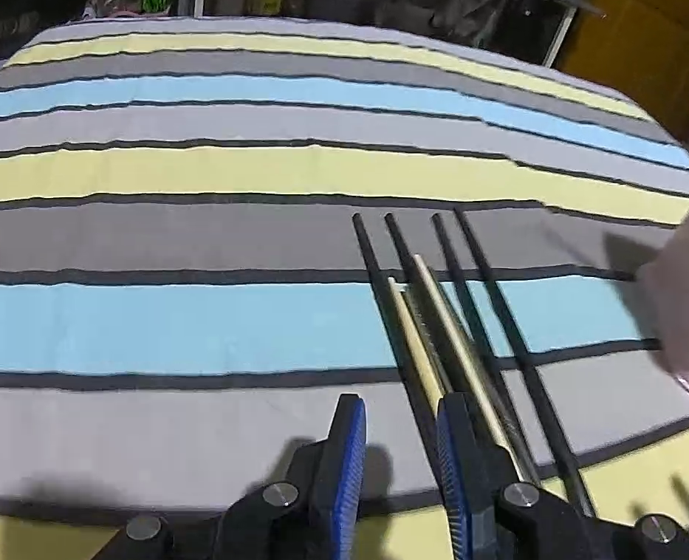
- what is distance of the surface at x=190, y=403 to the camera
[centimetres] No need to be exact. Digits only.
= 16
- Distance of the surface at x=54, y=492 from the lens (centimetres)? No need to be exact. Digits only.
= 12
- How far away does the surface at x=387, y=299 sit from the point where this was shot (centimetres)? No need to be exact. Digits only.
= 20
- Depth comparison between the surface at x=146, y=82 and the surface at x=306, y=371: which is farther?
= surface at x=146, y=82
- Tell me which of the surface at x=492, y=533 and the surface at x=648, y=392 sits nearer to the lens.
= surface at x=492, y=533
- The surface at x=146, y=82 from the surface at x=190, y=403, distance (centimetres)? No need to be exact. Digits only.
= 26
- What is the direct line distance between the surface at x=54, y=492 and the surface at x=492, y=533 (centimetres)? No need to be exact. Digits only.
= 14
